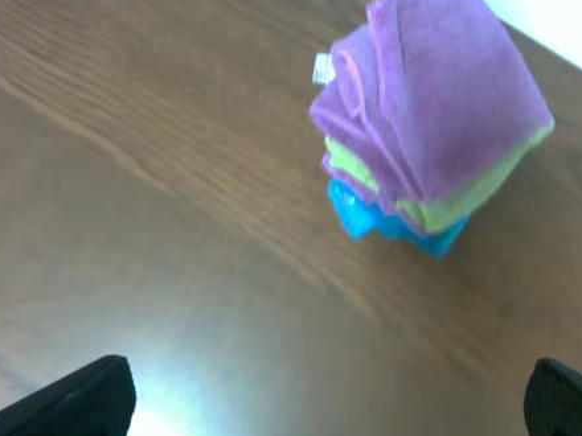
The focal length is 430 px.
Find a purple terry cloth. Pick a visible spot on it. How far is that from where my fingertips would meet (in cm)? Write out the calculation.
Where the fingertips would meet: pixel (320, 379), depth ~ 9.5 cm
Purple terry cloth: pixel (430, 103), depth ~ 26.6 cm
Ahead = object depth - fingertip depth = 26.6 - 9.5 = 17.1 cm
Right of the fingertips ~ 6.6 cm
Down from the fingertips ~ -11.1 cm
Distance = sqrt(ahead**2 + right**2 + down**2) = sqrt(17.1**2 + 6.6**2 + (-11.1)**2) = 21.4 cm
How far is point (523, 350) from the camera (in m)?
0.396
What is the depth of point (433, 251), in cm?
36.8
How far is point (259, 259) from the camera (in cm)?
38.6
